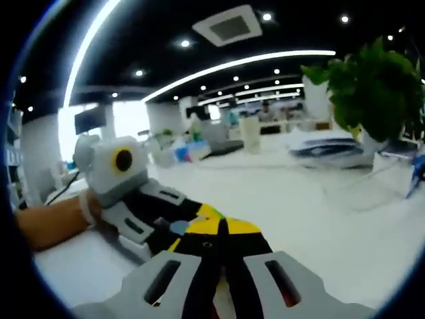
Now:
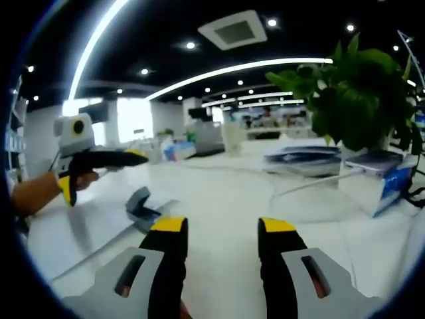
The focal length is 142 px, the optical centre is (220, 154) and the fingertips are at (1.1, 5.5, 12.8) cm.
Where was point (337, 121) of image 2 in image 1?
[371, 116]
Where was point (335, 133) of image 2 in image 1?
[368, 126]
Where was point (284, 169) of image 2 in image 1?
[316, 162]
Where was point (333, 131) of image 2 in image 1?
[365, 124]
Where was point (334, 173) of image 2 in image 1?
[363, 163]
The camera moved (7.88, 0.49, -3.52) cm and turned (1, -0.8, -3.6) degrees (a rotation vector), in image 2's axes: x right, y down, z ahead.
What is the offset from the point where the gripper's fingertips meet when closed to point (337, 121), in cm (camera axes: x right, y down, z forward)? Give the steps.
Match in image 1: (371, 116)
Lens distortion: too large to triangulate
Estimated depth ≈ 15.6 cm
Right of the camera ≈ 17.8 cm
Down from the camera ≈ -5.0 cm
Offset = (right, down, depth) - fingertips = (17.8, -5.0, 15.6) - (1.1, 5.5, 12.8) = (16.7, -10.5, 2.8) cm
Between the fingers? no
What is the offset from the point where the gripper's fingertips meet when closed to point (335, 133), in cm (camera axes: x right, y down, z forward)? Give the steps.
Match in image 1: (368, 126)
Lens distortion: too large to triangulate
Estimated depth ≈ 16.9 cm
Right of the camera ≈ 18.6 cm
Down from the camera ≈ -3.4 cm
Offset = (right, down, depth) - fingertips = (18.6, -3.4, 16.9) - (1.1, 5.5, 12.8) = (17.5, -8.9, 4.1) cm
Between the fingers? no
